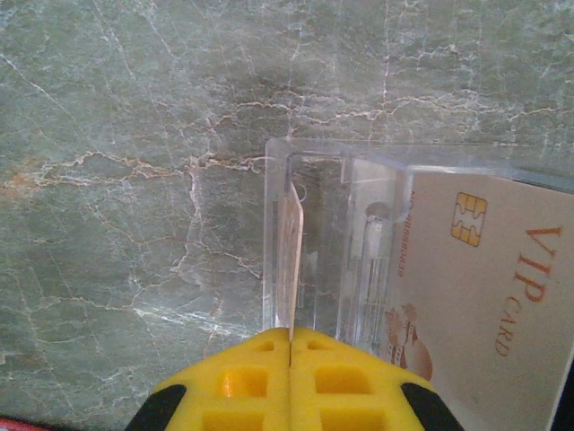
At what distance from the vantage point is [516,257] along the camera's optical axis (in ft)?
0.23

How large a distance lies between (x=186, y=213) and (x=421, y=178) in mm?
82

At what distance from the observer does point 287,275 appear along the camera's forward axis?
13.2cm

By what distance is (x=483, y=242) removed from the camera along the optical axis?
7.8 cm

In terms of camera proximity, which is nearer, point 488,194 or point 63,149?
point 488,194

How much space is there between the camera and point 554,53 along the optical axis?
120 mm

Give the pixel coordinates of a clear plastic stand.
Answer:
(305, 153)

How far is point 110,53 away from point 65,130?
30mm

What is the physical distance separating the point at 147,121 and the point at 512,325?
11.8cm

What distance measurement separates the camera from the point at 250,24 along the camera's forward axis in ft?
0.37

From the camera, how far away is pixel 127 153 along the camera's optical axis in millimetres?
121

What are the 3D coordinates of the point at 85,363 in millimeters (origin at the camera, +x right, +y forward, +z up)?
(-86, 145, -63)

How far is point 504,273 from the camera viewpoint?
7.2cm

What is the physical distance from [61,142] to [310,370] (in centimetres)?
11.1

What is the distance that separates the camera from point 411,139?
12.6cm

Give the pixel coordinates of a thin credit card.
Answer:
(289, 251)

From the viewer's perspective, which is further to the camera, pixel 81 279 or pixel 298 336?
pixel 81 279

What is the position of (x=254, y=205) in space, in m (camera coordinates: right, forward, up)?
(-0.013, 0.129, 0.003)

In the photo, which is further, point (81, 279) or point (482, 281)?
point (81, 279)
